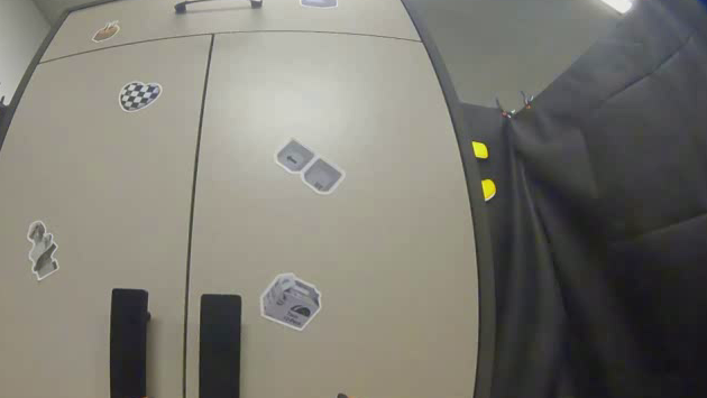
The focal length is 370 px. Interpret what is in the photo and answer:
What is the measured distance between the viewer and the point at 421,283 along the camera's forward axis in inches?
11.67

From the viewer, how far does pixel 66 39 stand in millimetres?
343

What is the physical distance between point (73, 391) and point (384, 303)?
11.48 inches

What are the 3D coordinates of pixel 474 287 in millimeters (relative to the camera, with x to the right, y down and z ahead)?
(112, 83, 303)

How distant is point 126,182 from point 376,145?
0.774 feet

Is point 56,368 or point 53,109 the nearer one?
point 56,368

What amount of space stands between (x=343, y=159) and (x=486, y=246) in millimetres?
158

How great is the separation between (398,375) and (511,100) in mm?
1180

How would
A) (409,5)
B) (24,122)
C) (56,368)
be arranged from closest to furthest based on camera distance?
1. (56,368)
2. (24,122)
3. (409,5)

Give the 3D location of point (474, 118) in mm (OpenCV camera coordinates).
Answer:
(410, -306, 1126)

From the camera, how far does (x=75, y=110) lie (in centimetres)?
30.0

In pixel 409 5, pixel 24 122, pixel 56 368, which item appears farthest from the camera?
pixel 409 5

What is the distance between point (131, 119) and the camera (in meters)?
0.306

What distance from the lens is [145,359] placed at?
0.212 m

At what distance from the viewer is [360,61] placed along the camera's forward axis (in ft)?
1.244

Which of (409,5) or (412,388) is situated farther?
(409,5)

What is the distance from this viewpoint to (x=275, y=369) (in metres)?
0.248

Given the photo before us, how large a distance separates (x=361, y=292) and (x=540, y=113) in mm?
975

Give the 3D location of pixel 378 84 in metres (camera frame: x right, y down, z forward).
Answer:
(0.033, -0.138, 0.369)

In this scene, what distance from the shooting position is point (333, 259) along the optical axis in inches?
11.43

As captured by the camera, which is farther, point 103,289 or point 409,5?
point 409,5

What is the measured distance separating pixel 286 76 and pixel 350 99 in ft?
0.231

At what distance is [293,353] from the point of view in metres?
0.256
